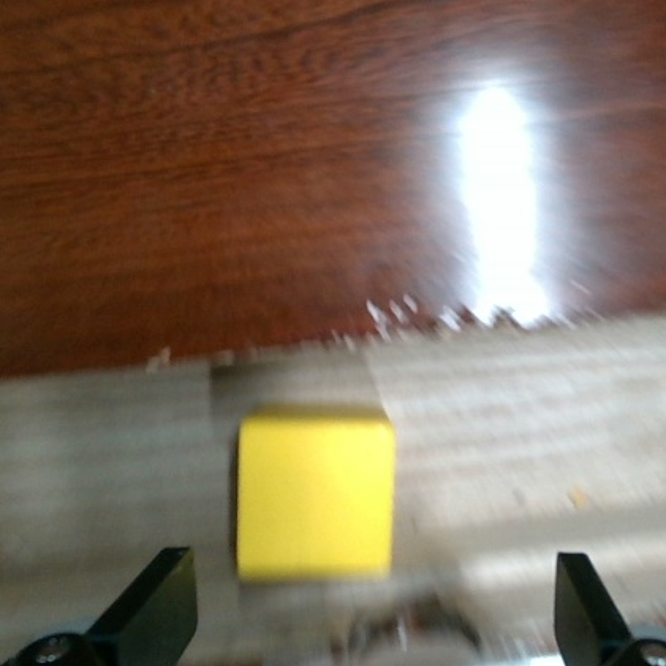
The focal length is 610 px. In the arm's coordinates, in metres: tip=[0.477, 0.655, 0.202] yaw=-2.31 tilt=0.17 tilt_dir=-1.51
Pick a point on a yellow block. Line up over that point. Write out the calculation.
Yellow block: at (314, 464)
Going straight down, the gripper lands at: (373, 521)
Gap right in the picture ≈ -0.020 m
Gap up in the picture ≈ 0.020 m
Picture right, in the arm's axes = (cos(yaw), sin(yaw)) = (cos(-2.31), sin(-2.31)) = (-0.674, -0.739)
Picture up, in the arm's axes = (-sin(yaw), cos(yaw)) = (0.739, -0.674)
Move = gap right · picture right + gap up · picture up = -0.020 · (-0.674, -0.739) + 0.020 · (0.739, -0.674) = (0.028, 0.001) m
Goal = tip + move = (0.477, 0.655) + (0.028, 0.001) = (0.505, 0.656) m
Length of the move = √(0.028² + 0.001²) = 0.028 m
Lined up before moving (within 0.02 m)? 0.028 ≥ 0.02, so no
